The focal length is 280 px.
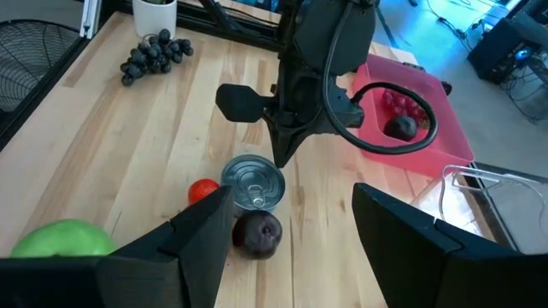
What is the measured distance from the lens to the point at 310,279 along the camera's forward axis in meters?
0.342

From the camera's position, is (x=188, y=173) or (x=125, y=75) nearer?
(x=188, y=173)

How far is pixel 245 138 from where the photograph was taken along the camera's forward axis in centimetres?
44.9

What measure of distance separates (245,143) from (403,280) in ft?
1.251

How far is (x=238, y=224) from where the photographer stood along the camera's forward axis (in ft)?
1.041

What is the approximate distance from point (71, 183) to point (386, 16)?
381.7cm

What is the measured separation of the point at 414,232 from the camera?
0.069m

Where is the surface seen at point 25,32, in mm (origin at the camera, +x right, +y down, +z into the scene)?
(-773, -379, 858)

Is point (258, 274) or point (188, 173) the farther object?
point (188, 173)

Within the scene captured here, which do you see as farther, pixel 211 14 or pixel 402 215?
pixel 211 14

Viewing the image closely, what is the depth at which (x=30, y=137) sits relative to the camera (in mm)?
349

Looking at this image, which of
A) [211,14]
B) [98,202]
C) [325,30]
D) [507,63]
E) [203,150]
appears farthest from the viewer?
[507,63]

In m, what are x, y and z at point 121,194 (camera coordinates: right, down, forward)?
(-0.186, 0.049, 0.340)

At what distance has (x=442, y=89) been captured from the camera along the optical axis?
0.600 meters

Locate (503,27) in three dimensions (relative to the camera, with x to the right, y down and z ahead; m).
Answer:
(2.389, -1.321, 2.888)

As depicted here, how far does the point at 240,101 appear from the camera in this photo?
0.946 ft

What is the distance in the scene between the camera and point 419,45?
3.103 meters

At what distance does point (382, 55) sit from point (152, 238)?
2.736 ft

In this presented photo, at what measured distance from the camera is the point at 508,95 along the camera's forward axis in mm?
2954

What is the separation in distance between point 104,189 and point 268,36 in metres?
0.465

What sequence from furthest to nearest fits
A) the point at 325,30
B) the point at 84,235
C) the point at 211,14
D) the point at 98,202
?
the point at 211,14 > the point at 98,202 > the point at 84,235 > the point at 325,30

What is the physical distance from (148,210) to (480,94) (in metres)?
3.345

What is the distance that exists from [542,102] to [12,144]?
12.632ft
